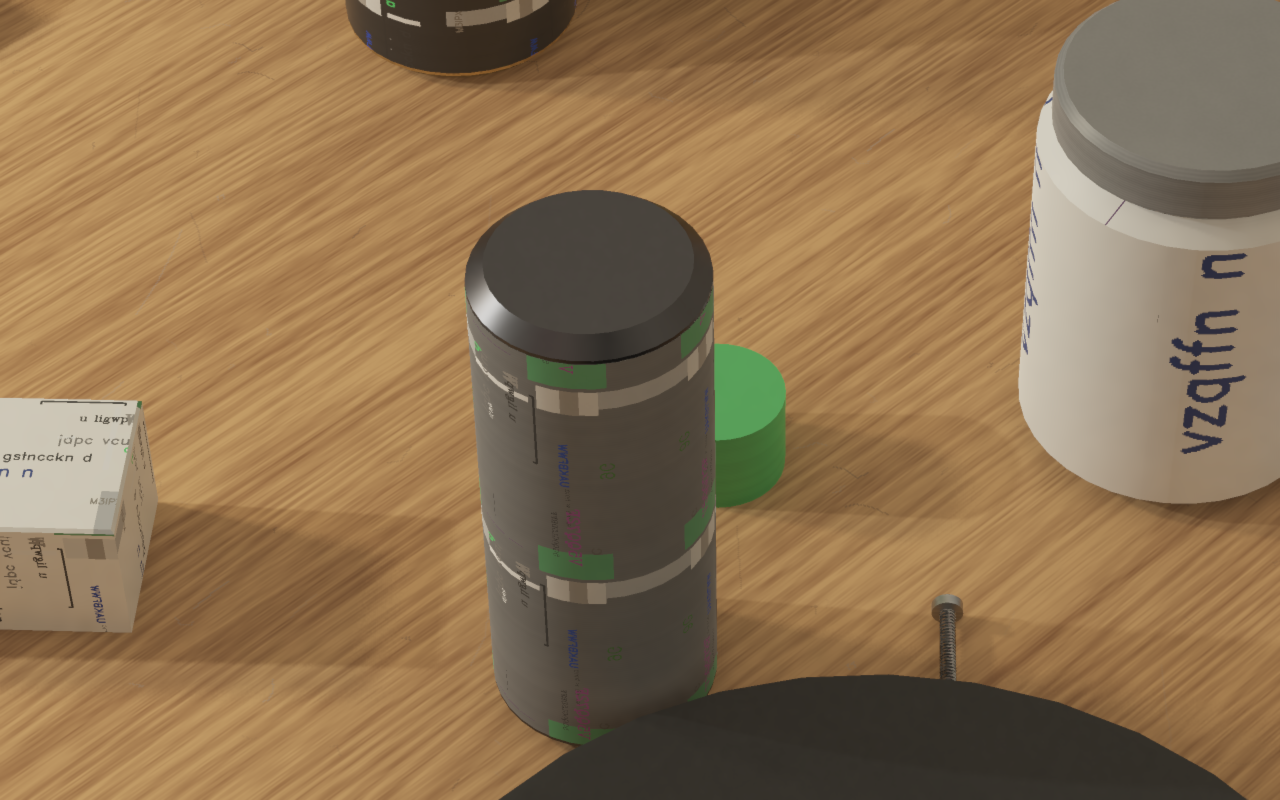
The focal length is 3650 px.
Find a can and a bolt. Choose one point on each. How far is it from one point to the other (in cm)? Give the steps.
Can: at (595, 458), depth: about 78.0 cm
Bolt: at (947, 618), depth: about 87.3 cm
Gap in the image plane: about 9.2 cm
Depth gap = 87.3 - 78.0 = 9.3 cm
Straight-line distance = sqrt(gap in the image plane^2 + depth gap^2) = sqrt(9.2^2 + 9.3^2) = 13.1 cm
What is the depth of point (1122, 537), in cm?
89.8
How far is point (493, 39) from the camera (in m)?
1.01
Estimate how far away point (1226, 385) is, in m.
0.87
